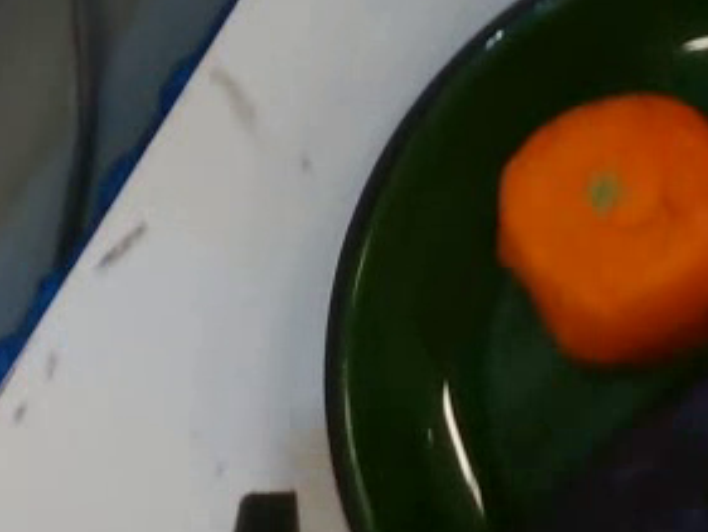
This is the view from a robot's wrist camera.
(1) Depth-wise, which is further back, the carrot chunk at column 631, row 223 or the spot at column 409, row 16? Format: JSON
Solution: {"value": "spot at column 409, row 16"}
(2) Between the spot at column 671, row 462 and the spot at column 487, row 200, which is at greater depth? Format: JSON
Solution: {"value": "spot at column 487, row 200"}
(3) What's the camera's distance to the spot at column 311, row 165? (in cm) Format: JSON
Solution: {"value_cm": 42.7}
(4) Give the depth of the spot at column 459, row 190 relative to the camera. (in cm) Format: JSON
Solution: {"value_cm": 40.3}
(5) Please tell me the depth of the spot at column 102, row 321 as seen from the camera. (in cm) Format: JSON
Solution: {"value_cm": 43.1}
